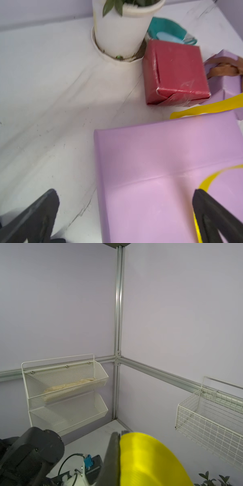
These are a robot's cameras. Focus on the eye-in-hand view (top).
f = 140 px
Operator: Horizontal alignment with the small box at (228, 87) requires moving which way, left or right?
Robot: right
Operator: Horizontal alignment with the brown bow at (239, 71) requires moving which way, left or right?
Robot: right
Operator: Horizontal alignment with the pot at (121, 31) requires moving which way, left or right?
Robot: left
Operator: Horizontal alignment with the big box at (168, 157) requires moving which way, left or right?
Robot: right
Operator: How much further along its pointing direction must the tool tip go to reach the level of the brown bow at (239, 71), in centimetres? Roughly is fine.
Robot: 29 cm
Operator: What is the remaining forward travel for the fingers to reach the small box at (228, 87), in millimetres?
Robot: 260 mm
